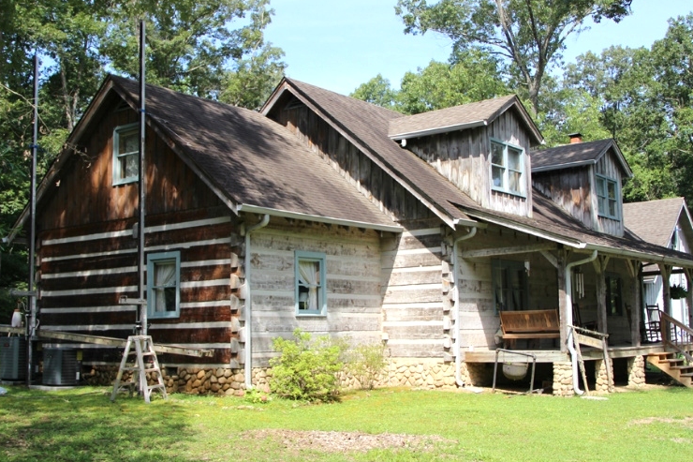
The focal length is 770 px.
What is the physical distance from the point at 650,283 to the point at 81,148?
92.6ft

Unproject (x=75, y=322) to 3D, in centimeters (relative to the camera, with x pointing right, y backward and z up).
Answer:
(-659, -1887, -223)

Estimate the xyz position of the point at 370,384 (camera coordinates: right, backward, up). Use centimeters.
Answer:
(57, -1854, -369)

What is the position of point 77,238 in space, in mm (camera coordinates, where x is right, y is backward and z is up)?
(-6674, -19245, -187)

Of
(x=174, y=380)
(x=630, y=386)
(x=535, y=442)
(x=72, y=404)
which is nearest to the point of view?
(x=535, y=442)

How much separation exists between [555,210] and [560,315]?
25.1 feet

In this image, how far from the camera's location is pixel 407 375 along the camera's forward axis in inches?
739

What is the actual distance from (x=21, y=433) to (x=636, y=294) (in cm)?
1618

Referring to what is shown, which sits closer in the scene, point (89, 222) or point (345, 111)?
point (89, 222)

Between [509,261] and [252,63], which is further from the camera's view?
[252,63]

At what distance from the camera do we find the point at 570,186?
82.3ft

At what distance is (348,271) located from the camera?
60.6 ft

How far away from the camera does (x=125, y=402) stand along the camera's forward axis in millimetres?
13963

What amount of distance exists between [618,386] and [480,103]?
343 inches

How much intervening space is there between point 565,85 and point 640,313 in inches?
1940

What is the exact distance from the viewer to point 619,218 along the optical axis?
26.3m

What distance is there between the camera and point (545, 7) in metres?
42.4

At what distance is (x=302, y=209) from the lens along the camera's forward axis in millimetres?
16374

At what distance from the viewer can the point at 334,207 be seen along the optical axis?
17820 mm

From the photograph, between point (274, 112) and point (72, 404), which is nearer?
point (72, 404)

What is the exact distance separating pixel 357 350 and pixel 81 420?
7.94m

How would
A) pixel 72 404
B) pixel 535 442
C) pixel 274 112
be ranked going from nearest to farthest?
pixel 535 442 → pixel 72 404 → pixel 274 112

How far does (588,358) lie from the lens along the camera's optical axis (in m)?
18.0
